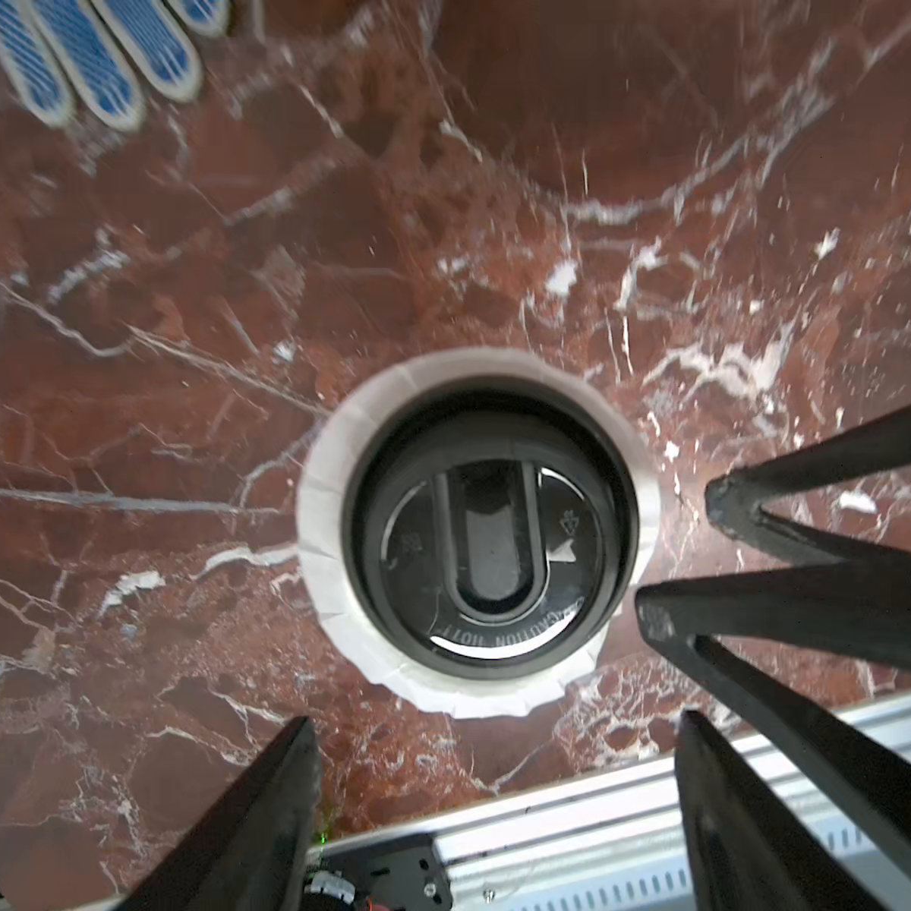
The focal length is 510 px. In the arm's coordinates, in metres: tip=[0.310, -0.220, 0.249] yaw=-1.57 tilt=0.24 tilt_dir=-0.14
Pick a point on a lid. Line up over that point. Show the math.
Lid: pixel (484, 543)
Where the gripper would land: (483, 605)
Gap right in the picture ~ 0.000 m
Gap up in the picture ~ 0.017 m
Picture right, in the arm's axes = (cos(yaw), sin(yaw)) = (cos(-1.57), sin(-1.57)) = (0.001, -1.000)
Picture up, in the arm's axes = (-sin(yaw), cos(yaw)) = (1.000, 0.001)
Move = gap right * picture right + gap up * picture up = 0.000 * (0.001, -1.000) + 0.017 * (1.000, 0.001) = (0.017, 0.000) m
Target = tip + move = (0.310, -0.220) + (0.017, 0.000) = (0.327, -0.220) m
Distance to move = sqrt(0.017**2 + 0.000**2) = 0.017 m
Lined up before moving (within 0.02 m)? 0.017 < 0.02, so yes
